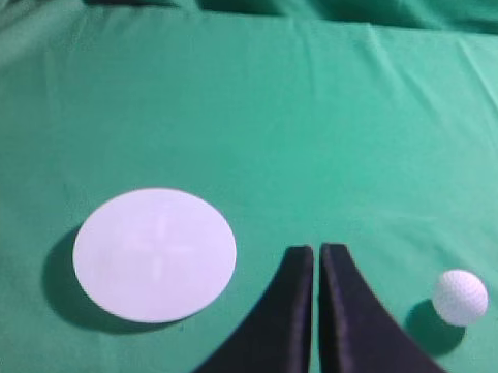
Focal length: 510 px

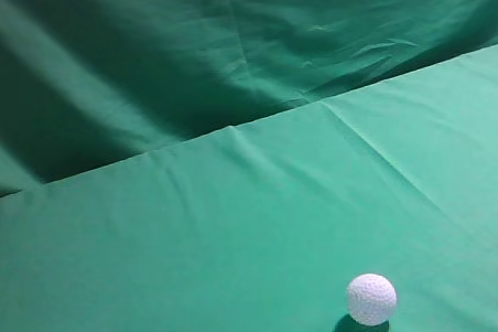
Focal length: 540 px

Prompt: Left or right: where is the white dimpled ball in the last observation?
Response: right

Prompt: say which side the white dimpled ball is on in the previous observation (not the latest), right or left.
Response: right

